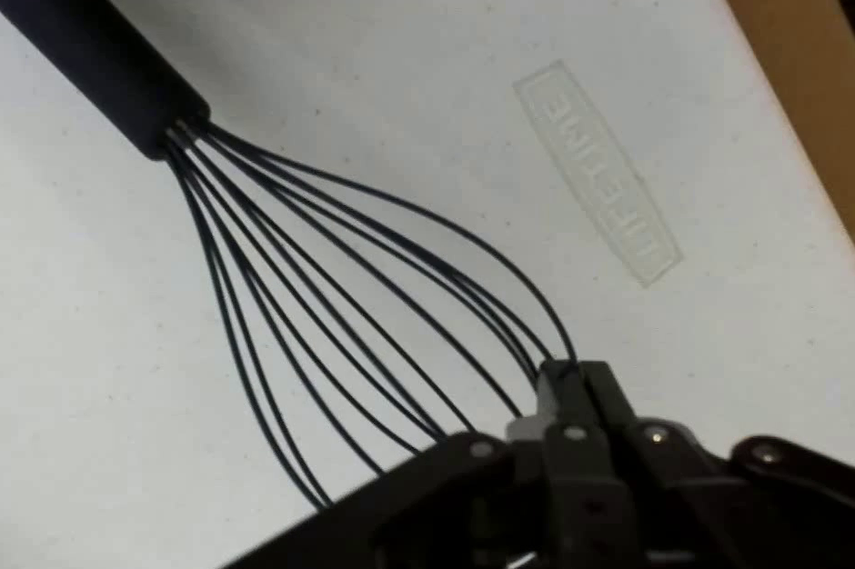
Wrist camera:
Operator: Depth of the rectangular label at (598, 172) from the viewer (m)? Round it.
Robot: The camera is separated from the rectangular label at (598, 172) by 0.21 m.
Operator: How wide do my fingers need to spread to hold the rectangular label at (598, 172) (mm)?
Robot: Edge to edge, the rectangular label at (598, 172) spans 21 mm.
